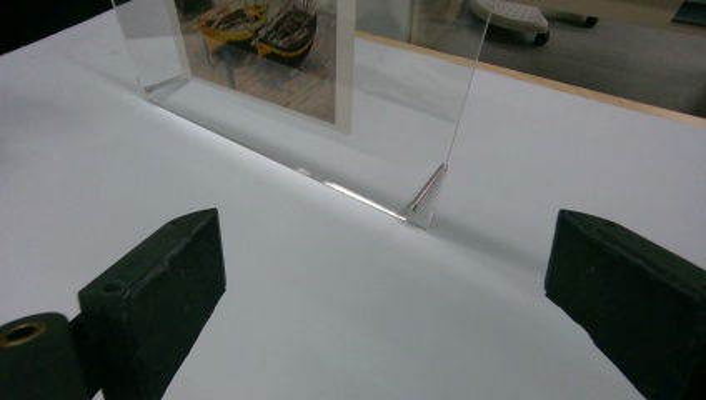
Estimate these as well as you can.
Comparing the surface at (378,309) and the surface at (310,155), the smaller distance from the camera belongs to the surface at (378,309).
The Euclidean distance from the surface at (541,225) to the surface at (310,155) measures 19.2 centimeters.
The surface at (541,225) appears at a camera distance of 26.2 centimeters.
